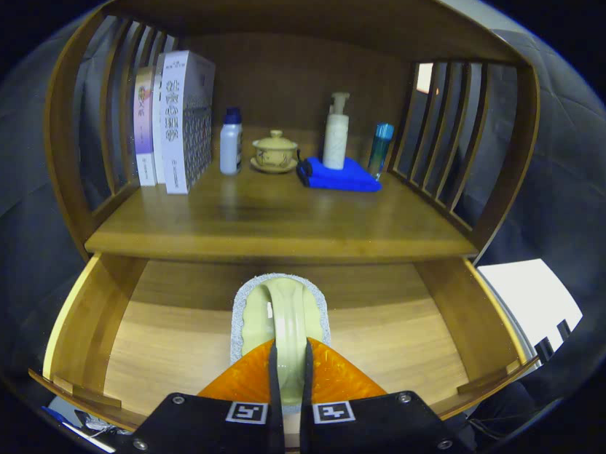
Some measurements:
Q: how far is it the lidded tea cup located at 275,151 to the countertop stand books located at 175,123
a: 11.0 cm b: 29.6 cm c: 18.0 cm
A: c
Q: Estimate how far from the lens the countertop stand books located at 175,123 is.
a: 25.1 cm b: 45.2 cm
A: a
Q: Distance of the blue cloth located at 339,175 from the lens?
a: 59.2 cm b: 40.8 cm
A: b
Q: does the lidded tea cup located at 275,151 sit closer to the lens than the blue cap located at 233,116 does
a: No b: Yes
A: a
